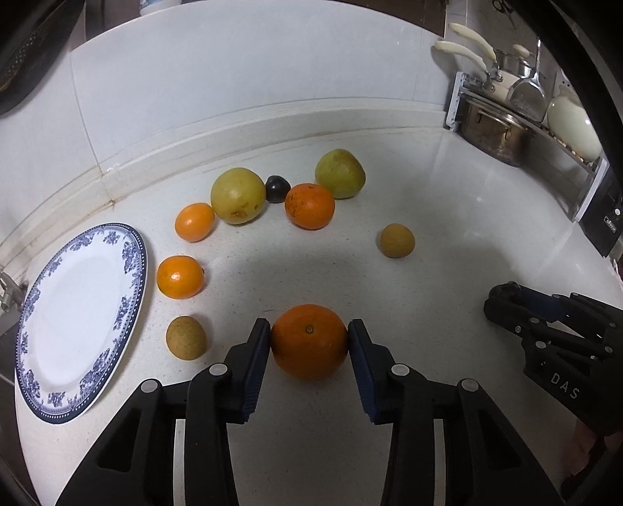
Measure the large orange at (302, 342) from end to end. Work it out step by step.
Actual size ≈ 3.6 cm
Opposite edges: (271, 342), (347, 342)
Apparent size = 347 - 271 = 76 px
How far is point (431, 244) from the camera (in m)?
0.195
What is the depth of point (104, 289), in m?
0.154
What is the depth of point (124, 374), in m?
0.115
